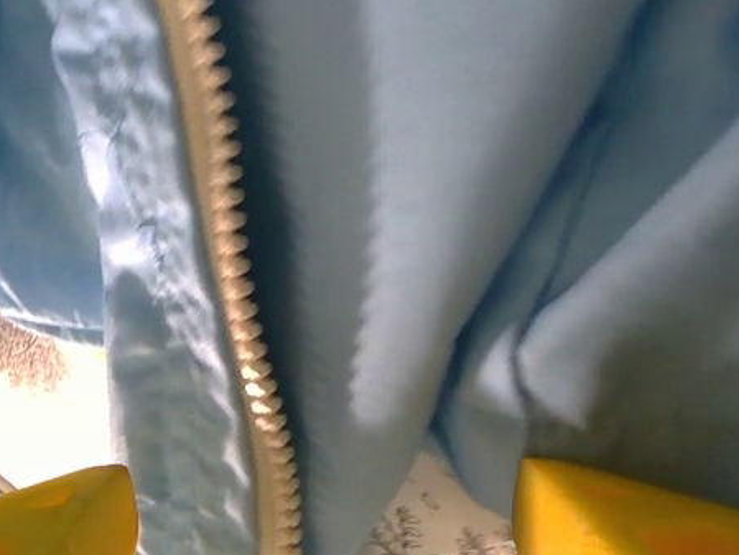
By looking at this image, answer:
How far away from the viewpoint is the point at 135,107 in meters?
0.095

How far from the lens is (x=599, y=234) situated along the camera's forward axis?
8.7cm

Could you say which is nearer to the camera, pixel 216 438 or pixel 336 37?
pixel 336 37

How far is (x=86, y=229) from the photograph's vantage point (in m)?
0.148

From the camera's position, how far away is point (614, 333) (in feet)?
0.282

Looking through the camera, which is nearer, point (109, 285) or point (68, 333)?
point (109, 285)

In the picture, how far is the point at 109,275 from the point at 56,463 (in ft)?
0.455

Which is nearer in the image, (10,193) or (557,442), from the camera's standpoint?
(557,442)

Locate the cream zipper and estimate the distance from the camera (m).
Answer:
(218, 167), 0.091 m

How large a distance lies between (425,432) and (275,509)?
29mm

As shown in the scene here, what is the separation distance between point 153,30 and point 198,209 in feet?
0.086

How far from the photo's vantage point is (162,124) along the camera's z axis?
92mm

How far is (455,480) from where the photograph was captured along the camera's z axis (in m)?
0.133

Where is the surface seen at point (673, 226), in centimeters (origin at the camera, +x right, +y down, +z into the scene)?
(3.6, -0.6, 7.8)

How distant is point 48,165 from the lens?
0.484ft

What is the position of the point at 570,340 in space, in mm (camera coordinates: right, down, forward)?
(27, 8, 89)

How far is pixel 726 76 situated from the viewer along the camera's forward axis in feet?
0.245

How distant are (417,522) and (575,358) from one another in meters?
0.070
